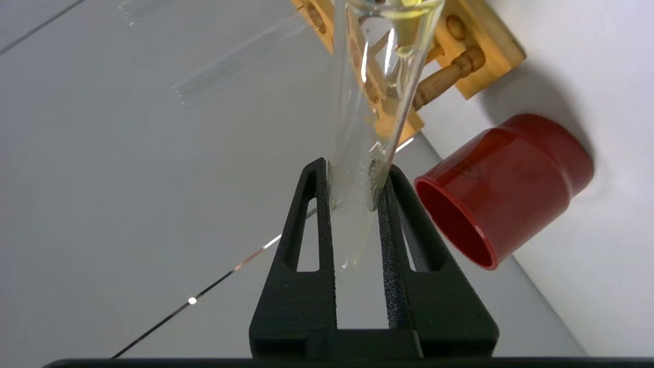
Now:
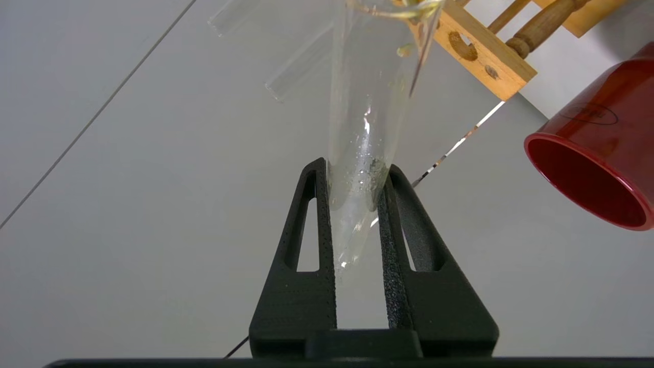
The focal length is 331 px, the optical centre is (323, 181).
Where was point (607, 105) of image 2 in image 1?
[476, 162]
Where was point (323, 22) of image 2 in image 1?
[254, 31]
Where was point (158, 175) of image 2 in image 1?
[38, 158]
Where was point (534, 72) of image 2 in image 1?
[422, 124]
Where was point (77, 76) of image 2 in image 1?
out of view
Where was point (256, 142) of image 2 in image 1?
[165, 139]
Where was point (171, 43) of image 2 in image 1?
[80, 13]
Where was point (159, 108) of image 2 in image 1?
[53, 82]
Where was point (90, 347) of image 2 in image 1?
out of view
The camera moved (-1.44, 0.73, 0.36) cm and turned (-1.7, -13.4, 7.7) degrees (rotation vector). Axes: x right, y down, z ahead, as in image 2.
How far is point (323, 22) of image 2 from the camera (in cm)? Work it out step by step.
Match in image 1: (254, 31)
Lens distortion: small
Corrected for the turn = (254, 31) rotated by (1.7, 13.4, -7.7) degrees = (312, 29)
Disparity in x = 312 - 323 = -11 px
Pixels from centre = 312 - 323 = -11 px
Depth = (focal length * move right - pixels from centre * move ahead) / disparity = (331 * (-1.44) - (-11) * 0.36) / (-11) = (-476.64 - (-3.96)) / (-11) = -472.68 / (-11) = 43.0 cm
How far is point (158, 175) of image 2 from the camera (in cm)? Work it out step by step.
Match in image 1: (38, 158)
Lens distortion: small
Corrected for the turn = (38, 158) rotated by (1.7, 13.4, -7.7) degrees = (151, 180)
Disparity in x = 151 - 158 = -7 px, too small to triangulate
Depth: about 47.5 cm
